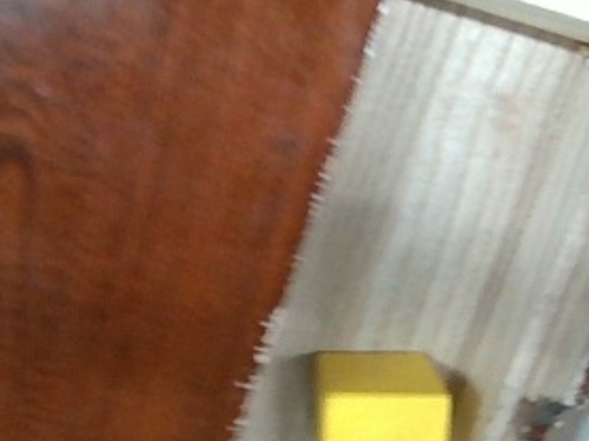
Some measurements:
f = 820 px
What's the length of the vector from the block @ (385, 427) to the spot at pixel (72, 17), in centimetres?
19.3 cm.
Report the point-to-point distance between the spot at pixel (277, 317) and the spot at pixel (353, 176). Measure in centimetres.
10.1 cm.
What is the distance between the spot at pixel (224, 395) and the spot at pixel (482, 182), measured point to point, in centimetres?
15.2 cm.
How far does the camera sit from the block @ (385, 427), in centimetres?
32.6 cm.
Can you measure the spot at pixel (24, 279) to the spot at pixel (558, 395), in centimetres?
20.0 cm.
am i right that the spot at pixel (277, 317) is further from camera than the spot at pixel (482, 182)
No.
